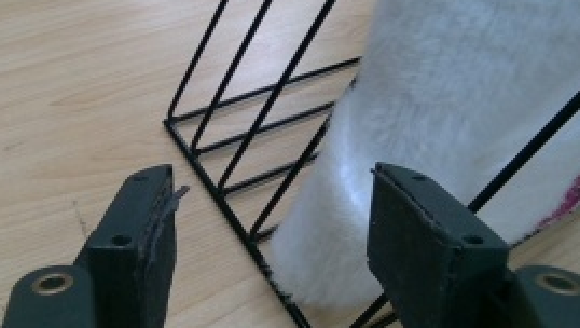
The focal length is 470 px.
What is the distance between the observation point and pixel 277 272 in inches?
8.23

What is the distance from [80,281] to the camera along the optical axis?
63 mm

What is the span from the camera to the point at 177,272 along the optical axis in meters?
0.21

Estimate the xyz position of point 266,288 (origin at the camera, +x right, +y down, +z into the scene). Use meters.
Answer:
(-0.011, 0.057, 0.214)

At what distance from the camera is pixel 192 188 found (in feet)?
0.81

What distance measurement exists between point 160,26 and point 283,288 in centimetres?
22.8

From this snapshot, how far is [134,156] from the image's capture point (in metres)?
0.25

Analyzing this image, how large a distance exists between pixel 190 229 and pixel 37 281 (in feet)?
0.55

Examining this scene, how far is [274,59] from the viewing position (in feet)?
1.09

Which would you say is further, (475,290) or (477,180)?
(477,180)

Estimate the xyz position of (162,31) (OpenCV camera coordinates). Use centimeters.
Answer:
(-9.5, -9.8, 34.0)

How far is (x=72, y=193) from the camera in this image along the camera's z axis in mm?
231

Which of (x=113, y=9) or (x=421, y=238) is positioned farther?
(x=113, y=9)

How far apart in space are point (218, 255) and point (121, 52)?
6.90 inches

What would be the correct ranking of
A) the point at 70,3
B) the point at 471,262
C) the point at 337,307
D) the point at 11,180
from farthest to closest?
the point at 70,3 > the point at 11,180 > the point at 337,307 > the point at 471,262

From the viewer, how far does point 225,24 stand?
35.6cm

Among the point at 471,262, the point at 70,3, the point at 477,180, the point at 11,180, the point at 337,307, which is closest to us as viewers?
the point at 471,262

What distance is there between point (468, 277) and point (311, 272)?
12.6 cm

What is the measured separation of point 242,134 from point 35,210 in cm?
12.0

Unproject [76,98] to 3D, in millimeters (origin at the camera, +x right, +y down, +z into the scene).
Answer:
(-134, -41, 279)

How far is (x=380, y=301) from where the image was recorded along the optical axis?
0.589 ft

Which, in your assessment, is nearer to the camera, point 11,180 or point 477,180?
point 477,180

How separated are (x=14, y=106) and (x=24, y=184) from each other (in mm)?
65
